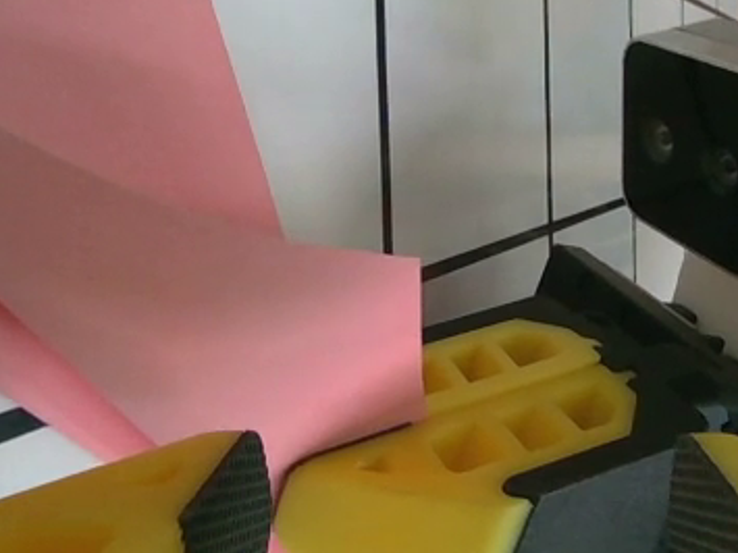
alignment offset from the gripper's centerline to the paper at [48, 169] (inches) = left: 2.3; up: 0.9
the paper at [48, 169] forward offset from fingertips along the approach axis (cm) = 3.1
